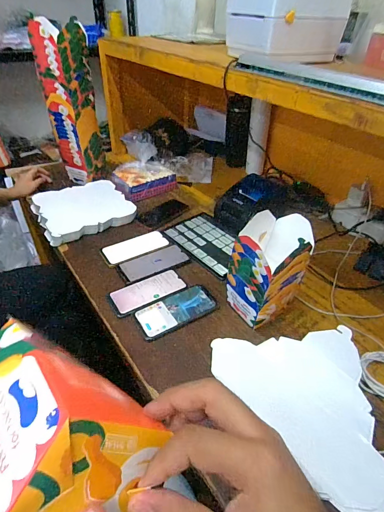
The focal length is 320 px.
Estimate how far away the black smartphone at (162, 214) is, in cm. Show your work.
Edges: (142, 224), (185, 203)
Actual span parallel to the image plane ≈ 14.4 cm
Span in pixels = √((185 - 142)² + (224 - 203)²) = 48 px
Depth = focal length × actual span / span in pixels = 320 × 14.4 / 48 = 96.0 cm
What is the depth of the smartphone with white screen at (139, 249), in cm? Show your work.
Edges: (104, 259), (163, 236)
Actual span parallel to the image plane ≈ 16.4 cm
Span in pixels = √((163 - 104)² + (259 - 236)²) = 63 px
Depth = focal length × actual span / span in pixels = 320 × 16.4 / 63 = 83.3 cm
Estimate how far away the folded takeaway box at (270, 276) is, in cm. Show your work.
Edges: (299, 214), (249, 326)
Actual span parallel to the image plane ≈ 23.4 cm
Span in pixels = √((299 - 249)² + (326 - 214)²) = 123 px
Depth = focal length × actual span / span in pixels = 320 × 23.4 / 123 = 60.9 cm
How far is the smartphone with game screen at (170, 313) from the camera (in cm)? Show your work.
Edges: (140, 327), (211, 294)
Actual span parallel to the image plane ≈ 16.3 cm
Span in pixels = √((211 - 140)² + (327 - 294)²) = 78 px
Depth = focal length × actual span / span in pixels = 320 × 16.3 / 78 = 66.9 cm
